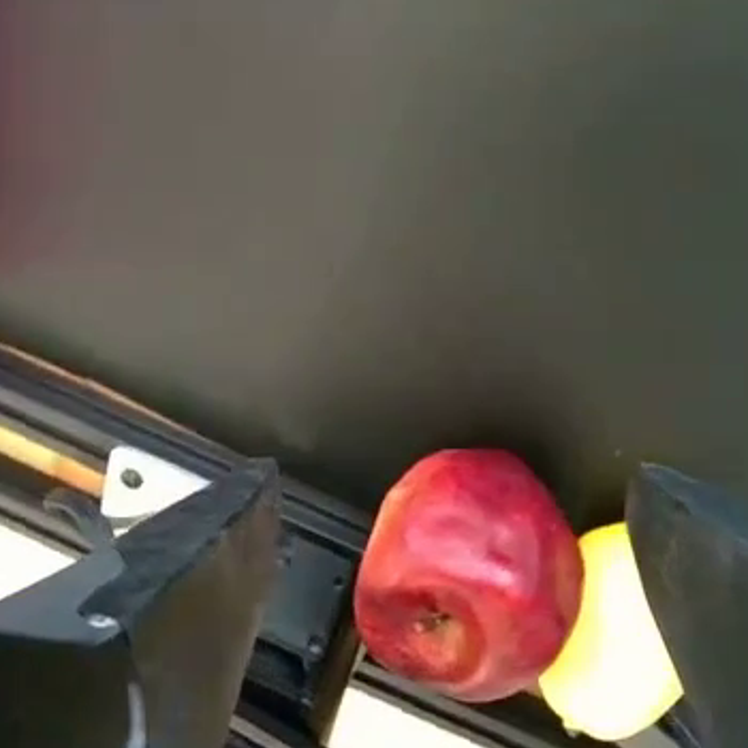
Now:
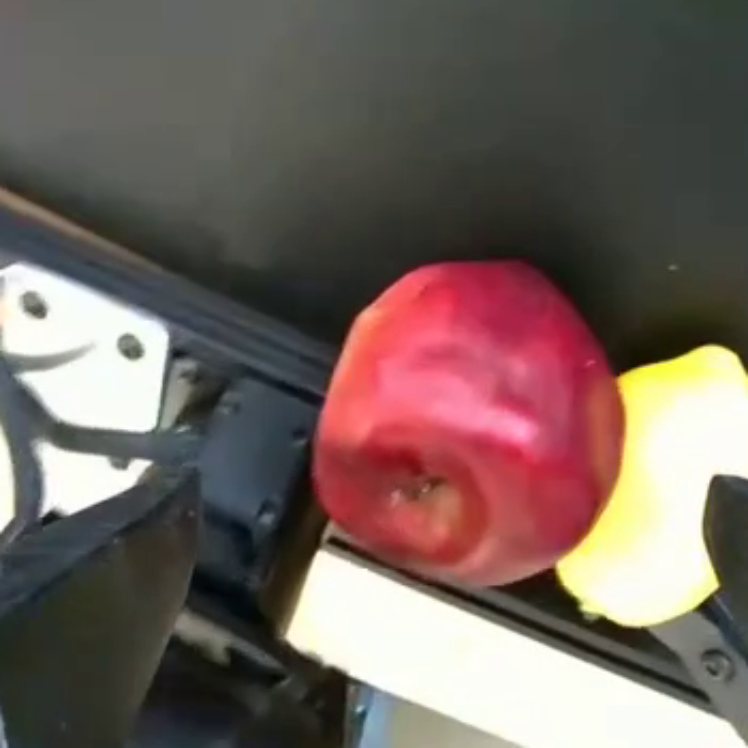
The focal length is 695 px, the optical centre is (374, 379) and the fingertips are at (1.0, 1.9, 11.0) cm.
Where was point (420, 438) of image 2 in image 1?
[434, 583]
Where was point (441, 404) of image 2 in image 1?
[449, 559]
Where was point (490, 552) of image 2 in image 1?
[488, 669]
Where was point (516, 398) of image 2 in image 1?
[502, 554]
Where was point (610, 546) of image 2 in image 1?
[576, 666]
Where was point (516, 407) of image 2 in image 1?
[502, 560]
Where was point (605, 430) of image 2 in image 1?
[568, 577]
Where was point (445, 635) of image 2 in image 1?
out of view
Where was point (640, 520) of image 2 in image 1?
[598, 648]
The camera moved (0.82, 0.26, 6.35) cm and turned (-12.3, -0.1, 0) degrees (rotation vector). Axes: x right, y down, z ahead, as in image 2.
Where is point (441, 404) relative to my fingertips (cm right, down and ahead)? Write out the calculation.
Match in image 1: (449, 559)
Lens distortion: small
Corrected for the turn = (449, 559) rotated by (12.3, 0.1, 0) degrees = (448, 406)
Parallax in x = 448 − 441 = 7 px, too small to triangulate
Depth ≈ 13.1 cm
Right of the camera = (x − centre x) × depth / focal length = (441 − 374) × 13.1 / 695 = 1.3 cm
Down from the camera = (y − centre y) × depth / focal length = (404 − 379) × 13.1 / 695 = 0.5 cm
From the fingertips = (right, down, depth) − fingertips = (1.3, 0.5, 13.1) − (1.0, 1.9, 11.0) = (0.3, -1.4, 2.1) cm
Between the fingers? no
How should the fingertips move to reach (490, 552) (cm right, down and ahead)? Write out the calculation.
Match in image 1: (488, 669)
Lens distortion: small
Corrected for the turn = (488, 669) rotated by (12.3, 0.1, 0) degrees = (482, 506)
Parallax in y = 506 − 552 = -46 px
Pixels from centre = 506 − 379 = 127 px
Depth = (focal length × move down − pixels from centre × move ahead) / parallax = (695 × 0.26 − 127 × 6.35) / (-46) = (180.7 − 806.45) / (-46) = -625.75 / (-46) = 13.6 cm
Right of the camera = (x − centre x) × depth / focal length = (490 − 374) × 13.6 / 695 = 2.3 cm
Down from the camera = (y − centre y) × depth / focal length = (552 − 379) × 13.6 / 695 = 3.4 cm
From the fingertips = (right, down, depth) − fingertips = (2.3, 3.4, 13.6) − (1.0, 1.9, 11.0) = (1.3, 1.5, 2.6) cm
Between the fingers? no
